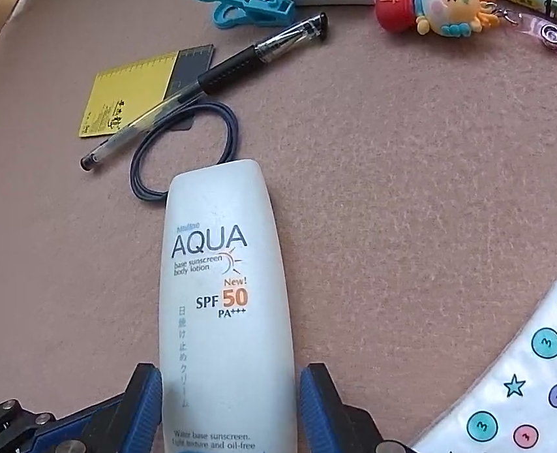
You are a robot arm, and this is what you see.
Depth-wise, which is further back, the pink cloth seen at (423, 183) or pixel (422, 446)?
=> the pink cloth seen at (423, 183)
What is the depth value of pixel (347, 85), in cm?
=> 15.0 cm
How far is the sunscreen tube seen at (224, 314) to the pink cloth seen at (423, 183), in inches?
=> 3.0 in
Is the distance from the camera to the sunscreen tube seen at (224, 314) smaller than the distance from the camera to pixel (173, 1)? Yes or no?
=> yes
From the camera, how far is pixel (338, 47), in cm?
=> 15.7 cm
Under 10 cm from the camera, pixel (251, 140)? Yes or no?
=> no
